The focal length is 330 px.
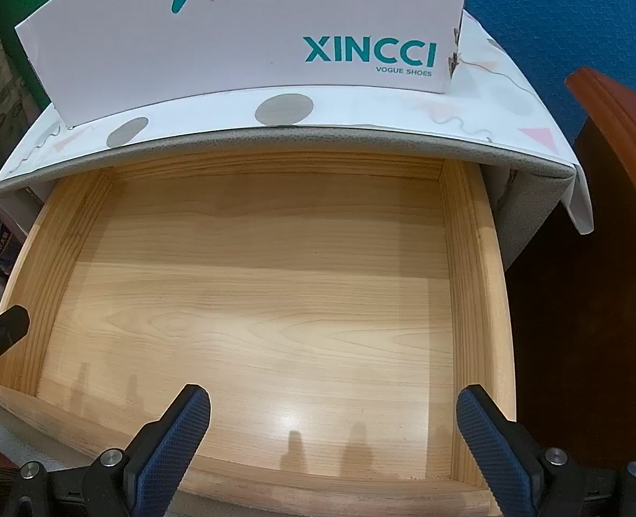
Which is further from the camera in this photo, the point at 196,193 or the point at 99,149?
the point at 196,193

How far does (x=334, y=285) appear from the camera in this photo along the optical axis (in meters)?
0.292

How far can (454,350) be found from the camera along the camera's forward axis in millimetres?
253

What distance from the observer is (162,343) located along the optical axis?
0.277 metres

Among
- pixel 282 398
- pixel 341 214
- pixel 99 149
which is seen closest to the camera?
pixel 99 149

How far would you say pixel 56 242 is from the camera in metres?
0.298

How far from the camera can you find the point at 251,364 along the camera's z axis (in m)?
0.263

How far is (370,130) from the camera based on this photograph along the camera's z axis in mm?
172

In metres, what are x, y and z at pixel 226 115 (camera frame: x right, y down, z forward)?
(-0.057, -0.090, 0.185)

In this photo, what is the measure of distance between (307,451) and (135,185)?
0.366m

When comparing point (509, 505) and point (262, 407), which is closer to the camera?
point (509, 505)

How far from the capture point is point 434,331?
26.6 cm

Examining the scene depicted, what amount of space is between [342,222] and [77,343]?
31.4 cm

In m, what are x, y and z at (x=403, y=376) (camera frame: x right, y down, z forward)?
(0.070, 0.095, 0.250)

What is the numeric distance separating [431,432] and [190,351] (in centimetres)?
21.8

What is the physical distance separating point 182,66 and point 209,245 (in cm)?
19.3

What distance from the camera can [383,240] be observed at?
310mm

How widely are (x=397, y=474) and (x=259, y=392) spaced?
0.429ft

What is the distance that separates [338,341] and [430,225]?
0.148m

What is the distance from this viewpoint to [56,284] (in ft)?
0.981

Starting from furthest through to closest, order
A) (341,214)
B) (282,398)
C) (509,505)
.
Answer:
(341,214) > (282,398) > (509,505)

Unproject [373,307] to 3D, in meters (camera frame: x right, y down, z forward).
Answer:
(0.047, 0.042, 0.280)

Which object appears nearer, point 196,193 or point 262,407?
point 262,407
